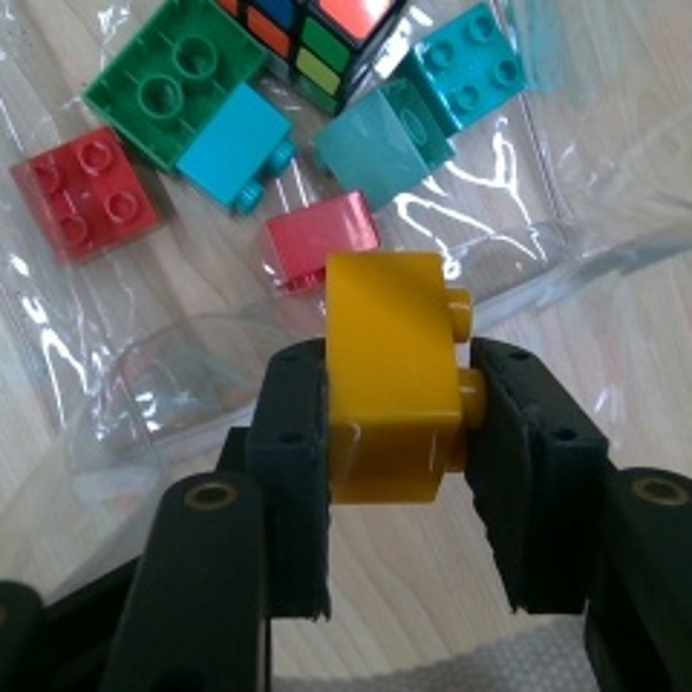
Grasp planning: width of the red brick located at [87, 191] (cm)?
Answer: 3.1
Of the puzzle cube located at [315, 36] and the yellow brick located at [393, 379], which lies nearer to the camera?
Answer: yellow brick
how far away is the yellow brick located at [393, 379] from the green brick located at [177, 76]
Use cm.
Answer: 14.2
